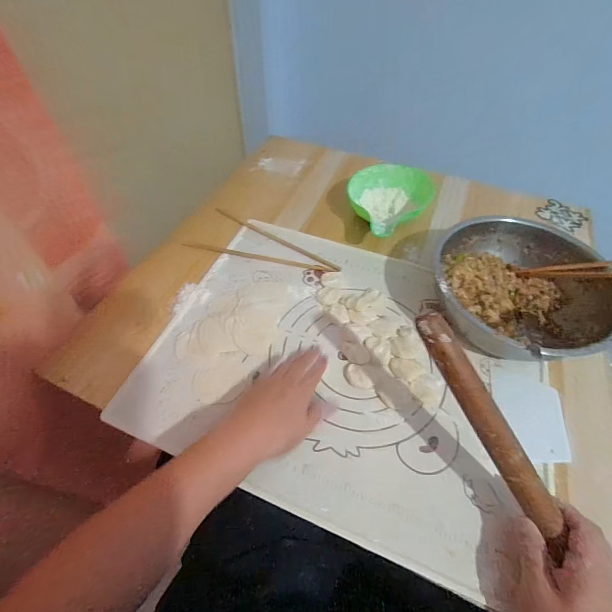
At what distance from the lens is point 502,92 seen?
89.7 cm

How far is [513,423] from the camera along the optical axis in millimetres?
427

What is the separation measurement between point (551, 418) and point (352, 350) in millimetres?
245

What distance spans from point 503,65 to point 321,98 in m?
0.53

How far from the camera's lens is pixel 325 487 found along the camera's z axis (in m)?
0.37

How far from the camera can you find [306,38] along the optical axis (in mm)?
1046

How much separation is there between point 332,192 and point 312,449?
49.3 centimetres

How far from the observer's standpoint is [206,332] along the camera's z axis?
1.551 ft

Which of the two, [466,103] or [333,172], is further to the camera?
[466,103]

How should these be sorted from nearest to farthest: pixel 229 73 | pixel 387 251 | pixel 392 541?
pixel 392 541 < pixel 387 251 < pixel 229 73

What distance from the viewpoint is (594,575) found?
299mm

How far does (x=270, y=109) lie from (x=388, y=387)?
3.386 ft

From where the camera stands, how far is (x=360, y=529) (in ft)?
1.16

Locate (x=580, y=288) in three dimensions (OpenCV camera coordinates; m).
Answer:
(0.382, -0.024, 0.496)

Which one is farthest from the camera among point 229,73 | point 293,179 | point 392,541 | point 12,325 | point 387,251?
point 229,73

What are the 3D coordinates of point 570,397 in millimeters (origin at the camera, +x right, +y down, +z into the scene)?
(327, 114, 442)

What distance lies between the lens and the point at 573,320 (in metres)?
0.50

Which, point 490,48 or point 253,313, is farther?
point 490,48

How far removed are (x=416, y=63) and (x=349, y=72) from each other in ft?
0.69

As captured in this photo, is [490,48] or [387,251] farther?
[490,48]

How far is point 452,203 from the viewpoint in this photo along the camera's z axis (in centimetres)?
69.1

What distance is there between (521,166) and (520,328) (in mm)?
644

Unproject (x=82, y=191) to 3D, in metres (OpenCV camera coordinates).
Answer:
(-0.350, -0.179, 0.515)
